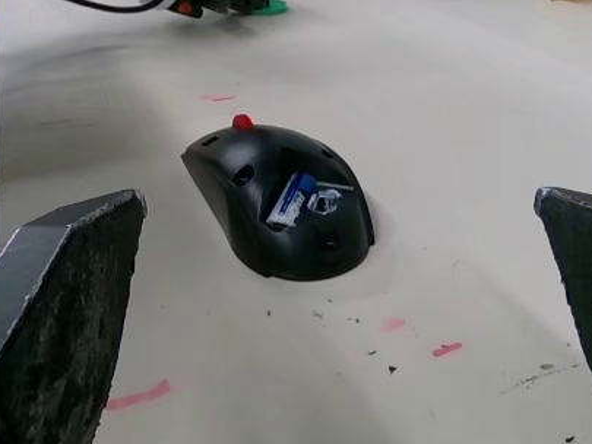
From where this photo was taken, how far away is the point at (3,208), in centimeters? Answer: Roughly 26.1 centimeters.
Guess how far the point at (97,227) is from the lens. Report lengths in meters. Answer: Roughly 0.081 meters.
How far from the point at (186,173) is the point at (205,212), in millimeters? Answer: Roughly 37 millimeters.
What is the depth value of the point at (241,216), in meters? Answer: Roughly 0.231 meters.
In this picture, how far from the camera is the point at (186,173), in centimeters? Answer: Roughly 28.9 centimeters.
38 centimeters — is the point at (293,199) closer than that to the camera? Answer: Yes.
